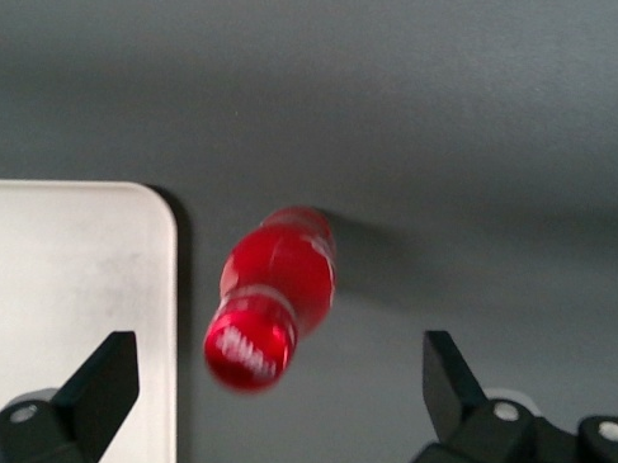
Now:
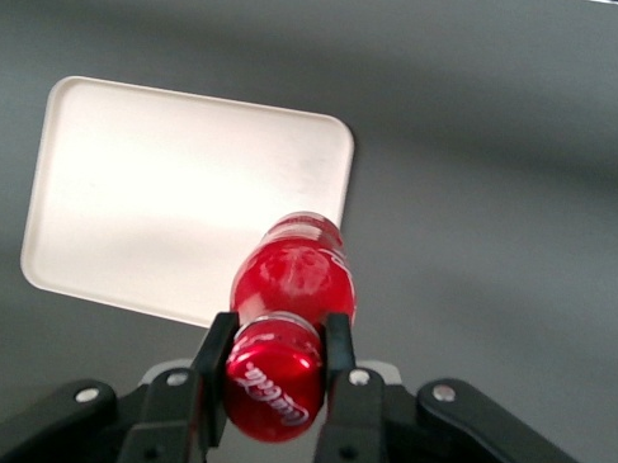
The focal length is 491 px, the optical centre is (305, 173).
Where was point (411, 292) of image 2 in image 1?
[315, 451]
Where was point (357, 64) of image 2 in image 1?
[167, 84]
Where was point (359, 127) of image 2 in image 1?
[186, 192]
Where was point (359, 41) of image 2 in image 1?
[166, 44]
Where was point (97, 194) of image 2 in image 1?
out of view
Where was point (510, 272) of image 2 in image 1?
hidden
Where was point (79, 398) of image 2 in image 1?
on the gripper
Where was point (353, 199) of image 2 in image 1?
[196, 314]
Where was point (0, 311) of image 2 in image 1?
out of view
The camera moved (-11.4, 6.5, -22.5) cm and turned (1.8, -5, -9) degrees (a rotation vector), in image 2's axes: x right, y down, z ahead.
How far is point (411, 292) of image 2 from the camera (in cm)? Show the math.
Match in image 1: (315, 451)
Lens distortion: small
Corrected for the turn = (315, 451) rotated by (-1.8, 5, 9) degrees = (313, 474)
Disparity in y = 474 − 292 = 182 px
Pixels from centre = 474 − 173 = 301 px
Depth = (focal length × move down − pixels from centre × move ahead) / disparity = (491 × 6.5 − 301 × (-22.5)) / 182 = (3191.5 − (-6772.5)) / 182 = 9964 / 182 = 54.7 cm
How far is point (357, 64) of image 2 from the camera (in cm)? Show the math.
Match in image 1: (167, 84)
Lens distortion: small
Corrected for the turn = (167, 84) rotated by (-1.8, 5, 9) degrees = (227, 85)
Disparity in x = 227 − 357 = -130 px
Pixels from centre = 227 − 305 = -78 px
Depth = (focal length × move right − pixels from centre × move ahead) / disparity = (491 × (-11.4) − (-78) × (-22.5)) / (-130) = (-5597.4 − 1755) / (-130) = -7352.4 / (-130) = 56.6 cm
